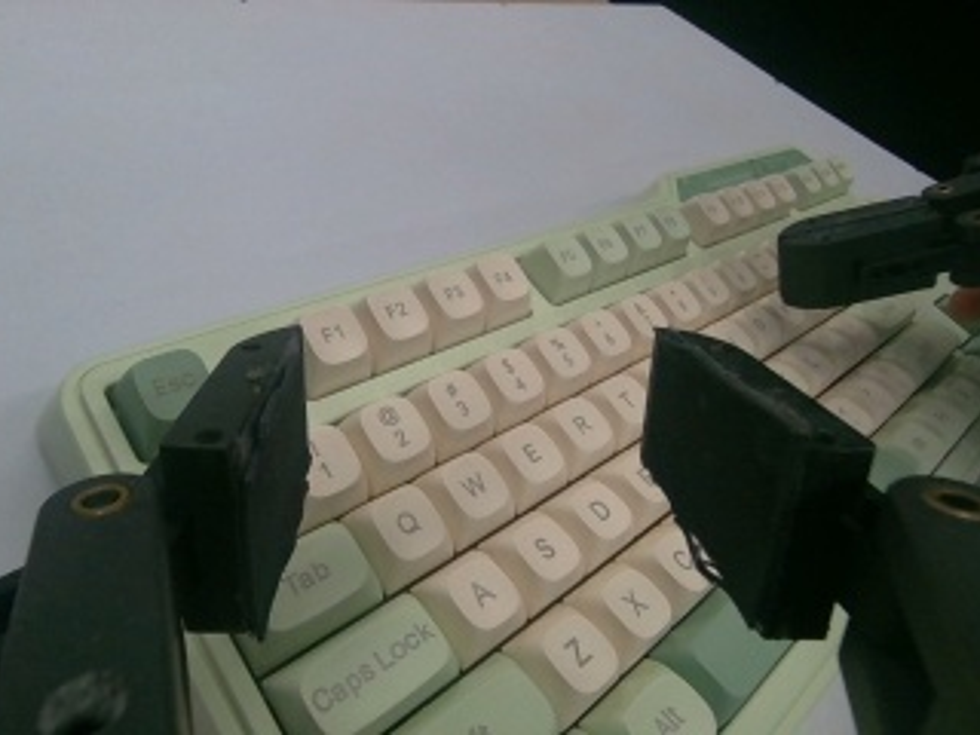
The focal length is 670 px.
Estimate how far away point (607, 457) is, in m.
0.167
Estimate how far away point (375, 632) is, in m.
0.118
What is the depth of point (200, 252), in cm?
21.3
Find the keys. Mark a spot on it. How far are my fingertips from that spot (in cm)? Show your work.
Where the fingertips would meet: at (469, 379), depth ≈ 11.2 cm
Keys: at (482, 512), depth ≈ 14.0 cm
Forward = object depth − fingertip depth = 14.0 − 11.2 = 2.8 cm
Right of the fingertips ≈ 0.5 cm
Down from the fingertips ≈ 2.8 cm
Total distance = √(forward² + right² + down²) = √(2.8² + 0.5² + 2.8²) = 4.0 cm
